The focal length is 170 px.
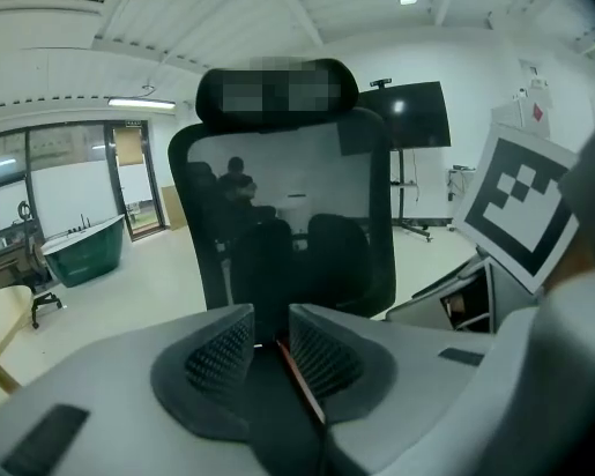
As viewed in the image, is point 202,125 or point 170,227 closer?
point 202,125

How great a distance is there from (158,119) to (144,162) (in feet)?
4.58

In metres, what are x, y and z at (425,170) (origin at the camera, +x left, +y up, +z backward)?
(-2.294, 1.116, -2.705)

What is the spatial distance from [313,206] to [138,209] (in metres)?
5.79

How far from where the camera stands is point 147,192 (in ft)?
13.25

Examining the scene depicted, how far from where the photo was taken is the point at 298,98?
0.36 meters

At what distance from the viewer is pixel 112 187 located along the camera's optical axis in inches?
120.94

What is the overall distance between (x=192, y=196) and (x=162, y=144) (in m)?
5.72

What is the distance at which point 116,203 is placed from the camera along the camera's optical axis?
10.621 feet

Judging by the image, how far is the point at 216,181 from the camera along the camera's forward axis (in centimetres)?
40.7

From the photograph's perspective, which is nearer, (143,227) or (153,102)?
(153,102)

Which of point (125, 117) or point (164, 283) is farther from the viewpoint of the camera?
point (125, 117)

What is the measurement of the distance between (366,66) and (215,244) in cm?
383.0

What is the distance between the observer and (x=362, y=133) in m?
0.41

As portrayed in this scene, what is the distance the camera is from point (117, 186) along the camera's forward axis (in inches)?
125.30

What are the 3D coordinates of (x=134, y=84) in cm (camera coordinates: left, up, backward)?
(351.5, 336.3, -203.2)

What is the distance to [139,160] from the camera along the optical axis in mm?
3582
